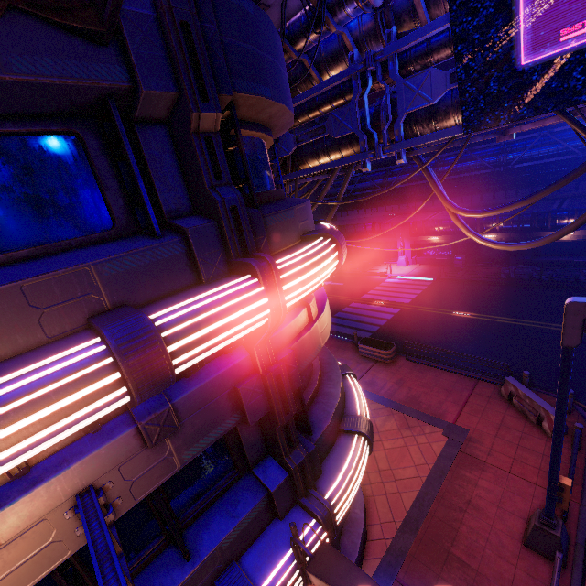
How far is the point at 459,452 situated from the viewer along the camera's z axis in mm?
10961

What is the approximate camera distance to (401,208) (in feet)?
103

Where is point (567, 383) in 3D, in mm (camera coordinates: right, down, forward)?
(5824, 1915, 6223)

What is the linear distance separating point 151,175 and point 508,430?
1446 cm

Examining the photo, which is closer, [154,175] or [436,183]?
[154,175]

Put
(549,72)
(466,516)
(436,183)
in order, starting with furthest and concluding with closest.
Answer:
(466,516), (436,183), (549,72)

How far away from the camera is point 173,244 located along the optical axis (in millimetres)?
3719

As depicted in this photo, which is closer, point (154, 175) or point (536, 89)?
point (154, 175)

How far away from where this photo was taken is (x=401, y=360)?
666 inches

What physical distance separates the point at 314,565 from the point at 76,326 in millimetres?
4045

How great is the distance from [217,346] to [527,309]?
2308 centimetres

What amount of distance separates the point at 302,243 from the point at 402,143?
4.68 m

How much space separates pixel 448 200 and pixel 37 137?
8698 mm

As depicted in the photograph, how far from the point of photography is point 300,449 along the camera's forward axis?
5.50 m

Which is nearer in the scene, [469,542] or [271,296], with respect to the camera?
[271,296]

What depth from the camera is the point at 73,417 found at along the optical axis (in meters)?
2.46

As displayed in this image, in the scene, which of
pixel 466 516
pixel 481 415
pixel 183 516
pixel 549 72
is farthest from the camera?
pixel 481 415

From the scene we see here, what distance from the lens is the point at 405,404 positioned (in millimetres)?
13742

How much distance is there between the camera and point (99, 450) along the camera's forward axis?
3355mm

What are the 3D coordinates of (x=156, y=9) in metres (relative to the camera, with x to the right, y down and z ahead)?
(-1.49, -3.09, 3.20)

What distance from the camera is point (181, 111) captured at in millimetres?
3561

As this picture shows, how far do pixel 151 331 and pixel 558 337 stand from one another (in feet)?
69.1

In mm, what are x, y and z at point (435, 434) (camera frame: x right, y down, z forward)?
(5778, 5741, 11891)
